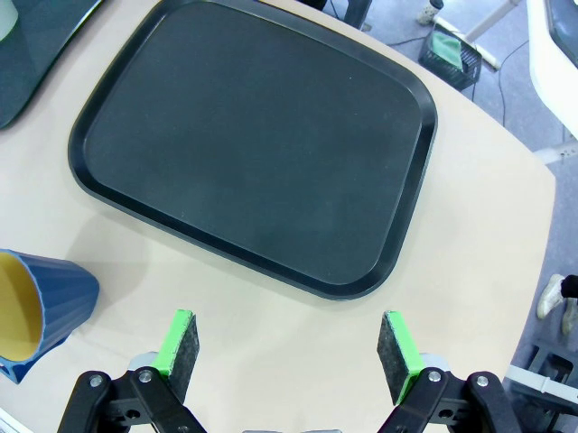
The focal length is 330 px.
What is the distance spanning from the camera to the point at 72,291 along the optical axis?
0.210 metres

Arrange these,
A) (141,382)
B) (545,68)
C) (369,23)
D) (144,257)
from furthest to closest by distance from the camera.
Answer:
(369,23)
(545,68)
(144,257)
(141,382)

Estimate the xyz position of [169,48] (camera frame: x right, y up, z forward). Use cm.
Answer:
(-13.0, 18.9, 30.0)

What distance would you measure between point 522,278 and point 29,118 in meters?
0.649

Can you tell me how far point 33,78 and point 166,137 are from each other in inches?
7.96

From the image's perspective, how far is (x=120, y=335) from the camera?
0.275 meters

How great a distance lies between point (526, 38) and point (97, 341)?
2700 mm

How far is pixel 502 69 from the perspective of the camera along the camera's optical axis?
1.504m

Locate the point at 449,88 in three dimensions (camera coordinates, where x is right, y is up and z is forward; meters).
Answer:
(0.206, 0.175, 0.362)

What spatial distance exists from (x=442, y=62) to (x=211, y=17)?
135.9cm

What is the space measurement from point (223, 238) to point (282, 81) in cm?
17.2

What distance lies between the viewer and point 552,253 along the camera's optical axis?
57.10 inches

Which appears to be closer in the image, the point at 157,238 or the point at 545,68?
the point at 157,238

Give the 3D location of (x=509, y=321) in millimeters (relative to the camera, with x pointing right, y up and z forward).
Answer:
(296, -132, 354)

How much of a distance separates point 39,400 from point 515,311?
60.4 centimetres

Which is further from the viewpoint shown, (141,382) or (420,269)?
(420,269)

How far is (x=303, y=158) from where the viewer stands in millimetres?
315

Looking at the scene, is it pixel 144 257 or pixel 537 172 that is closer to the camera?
pixel 144 257

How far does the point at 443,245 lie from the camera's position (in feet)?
1.118

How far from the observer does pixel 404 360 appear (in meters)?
0.103

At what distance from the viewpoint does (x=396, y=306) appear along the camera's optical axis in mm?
325

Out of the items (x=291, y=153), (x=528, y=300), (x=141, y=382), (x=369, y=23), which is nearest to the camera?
(x=141, y=382)

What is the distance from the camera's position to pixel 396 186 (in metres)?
0.331
